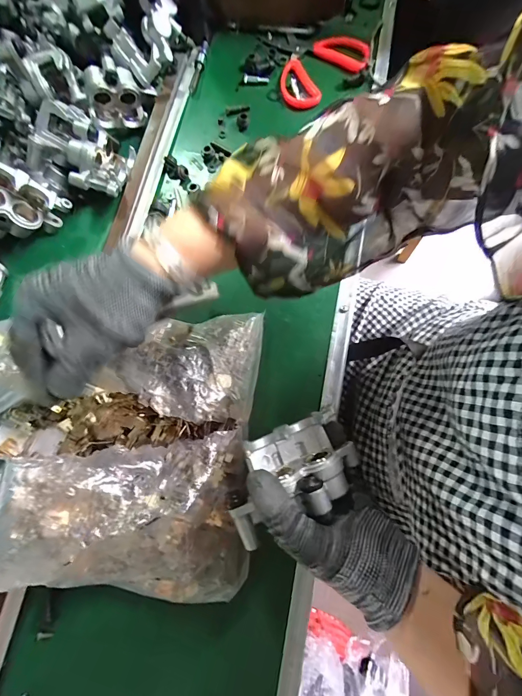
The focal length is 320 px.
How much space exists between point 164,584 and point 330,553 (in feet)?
0.538

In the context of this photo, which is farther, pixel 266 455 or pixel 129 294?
pixel 266 455

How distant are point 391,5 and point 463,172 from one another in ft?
1.638

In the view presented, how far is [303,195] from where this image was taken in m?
0.213

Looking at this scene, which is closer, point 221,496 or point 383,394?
point 221,496

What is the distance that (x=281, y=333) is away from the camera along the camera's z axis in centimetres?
39.9

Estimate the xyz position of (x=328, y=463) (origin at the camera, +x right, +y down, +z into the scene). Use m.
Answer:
(0.051, 0.088, 0.245)

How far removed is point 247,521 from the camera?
0.809 feet

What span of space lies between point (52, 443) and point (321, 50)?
0.625 meters

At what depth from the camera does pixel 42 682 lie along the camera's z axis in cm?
30.0

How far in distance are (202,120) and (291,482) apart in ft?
1.602

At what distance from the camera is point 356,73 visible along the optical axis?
44.6 cm

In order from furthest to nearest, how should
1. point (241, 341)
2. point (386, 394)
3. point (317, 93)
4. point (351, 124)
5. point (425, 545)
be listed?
1. point (317, 93)
2. point (386, 394)
3. point (241, 341)
4. point (425, 545)
5. point (351, 124)

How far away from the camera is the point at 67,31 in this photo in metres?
0.441

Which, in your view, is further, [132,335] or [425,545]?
[425,545]

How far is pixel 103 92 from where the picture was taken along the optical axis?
424mm

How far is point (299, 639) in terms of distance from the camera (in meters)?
0.298

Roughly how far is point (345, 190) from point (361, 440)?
303 millimetres

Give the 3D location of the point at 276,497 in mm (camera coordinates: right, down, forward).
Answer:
(10, 101, 217)

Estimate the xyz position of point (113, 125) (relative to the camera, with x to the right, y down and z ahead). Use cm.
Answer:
(-20.1, -30.3, 44.1)

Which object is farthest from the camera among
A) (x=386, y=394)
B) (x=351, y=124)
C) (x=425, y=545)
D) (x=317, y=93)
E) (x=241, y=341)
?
(x=317, y=93)

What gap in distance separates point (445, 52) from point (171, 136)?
0.357m

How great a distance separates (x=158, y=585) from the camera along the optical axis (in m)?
0.278
